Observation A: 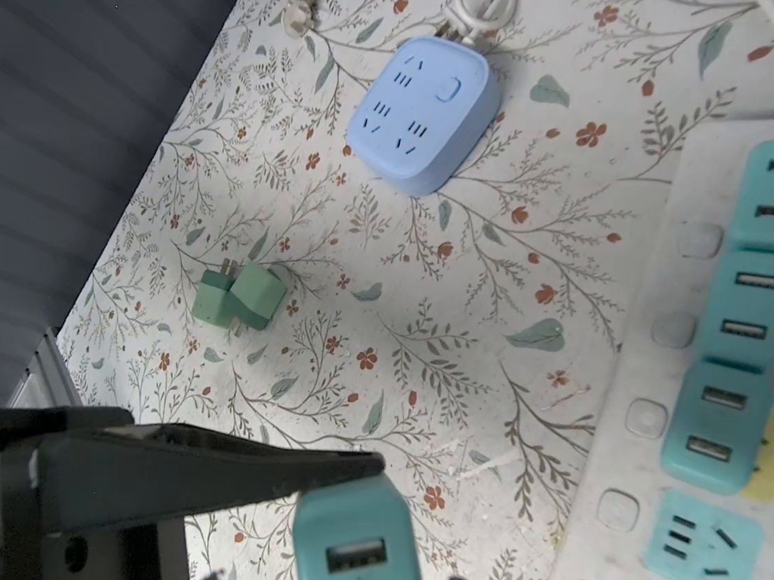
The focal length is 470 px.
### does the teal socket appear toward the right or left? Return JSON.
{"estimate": "right"}

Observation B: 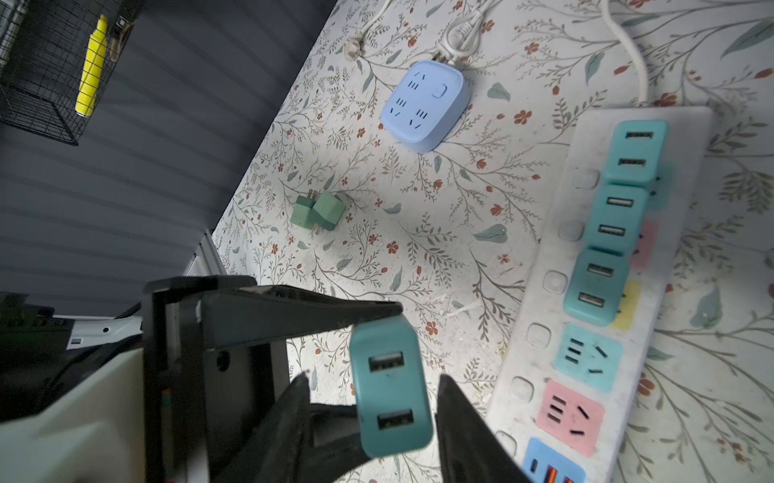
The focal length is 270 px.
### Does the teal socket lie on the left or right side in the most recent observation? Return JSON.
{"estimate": "right"}

